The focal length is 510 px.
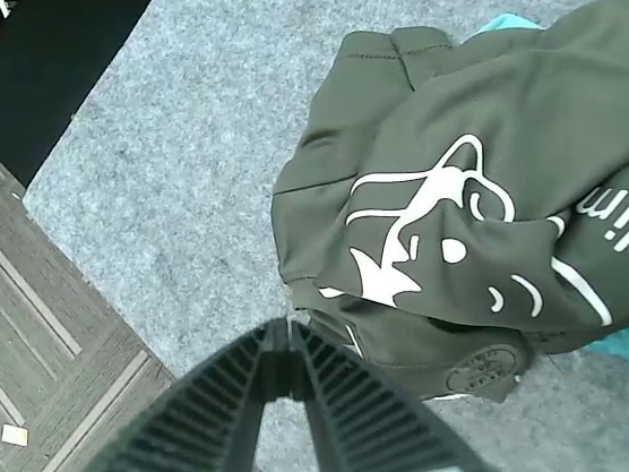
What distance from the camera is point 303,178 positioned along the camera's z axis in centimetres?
29.6

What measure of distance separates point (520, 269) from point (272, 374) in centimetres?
10.3

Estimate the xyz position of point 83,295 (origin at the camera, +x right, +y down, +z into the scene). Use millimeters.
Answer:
(-538, 140, 1193)

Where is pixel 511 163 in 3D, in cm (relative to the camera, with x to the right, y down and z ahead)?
(7.7, -2.8, 20.0)

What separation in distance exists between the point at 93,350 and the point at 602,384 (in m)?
1.14

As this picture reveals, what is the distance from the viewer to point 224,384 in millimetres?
104

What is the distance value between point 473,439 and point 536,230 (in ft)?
0.46

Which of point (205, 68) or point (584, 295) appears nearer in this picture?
point (584, 295)

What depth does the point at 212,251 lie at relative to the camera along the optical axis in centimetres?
32.5

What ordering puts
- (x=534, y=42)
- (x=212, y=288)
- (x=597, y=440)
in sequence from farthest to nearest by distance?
(x=212, y=288) → (x=597, y=440) → (x=534, y=42)

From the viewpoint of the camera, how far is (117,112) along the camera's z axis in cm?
35.7

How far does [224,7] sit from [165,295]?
192mm

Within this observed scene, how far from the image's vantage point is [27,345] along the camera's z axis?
1.23 m

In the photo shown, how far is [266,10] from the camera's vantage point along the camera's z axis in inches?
12.88

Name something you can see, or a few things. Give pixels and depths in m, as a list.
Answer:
- dark shirt (466, 199): 0.195 m

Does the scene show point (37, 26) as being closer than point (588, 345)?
No

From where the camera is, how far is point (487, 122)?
208 mm

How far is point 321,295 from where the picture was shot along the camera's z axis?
25.0cm
